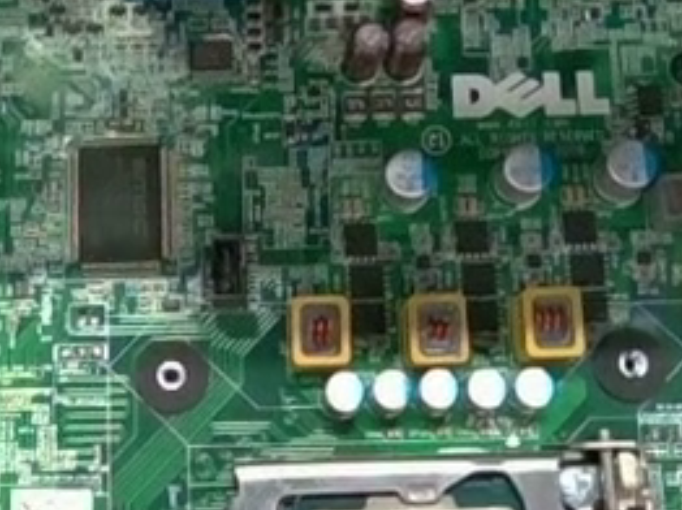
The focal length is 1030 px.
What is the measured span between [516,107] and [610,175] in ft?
0.07

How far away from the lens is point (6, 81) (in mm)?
172

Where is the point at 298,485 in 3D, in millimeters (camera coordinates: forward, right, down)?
(159, -7, 36)

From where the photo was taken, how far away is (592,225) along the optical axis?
0.18m

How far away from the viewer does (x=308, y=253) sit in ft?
0.56

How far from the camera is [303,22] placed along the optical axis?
0.18 meters

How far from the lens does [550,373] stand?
171mm

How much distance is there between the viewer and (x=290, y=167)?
0.573 feet

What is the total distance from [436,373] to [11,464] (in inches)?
2.72

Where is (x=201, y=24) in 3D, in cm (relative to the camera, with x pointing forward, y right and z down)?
(17.8, -2.4, -3.9)

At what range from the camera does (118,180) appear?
6.69 inches

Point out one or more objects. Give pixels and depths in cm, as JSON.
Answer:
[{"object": "green motherboard", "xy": [160, 381], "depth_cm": 16.4}]

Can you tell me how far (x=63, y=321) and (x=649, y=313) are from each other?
0.10 meters

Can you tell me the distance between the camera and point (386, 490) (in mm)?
160
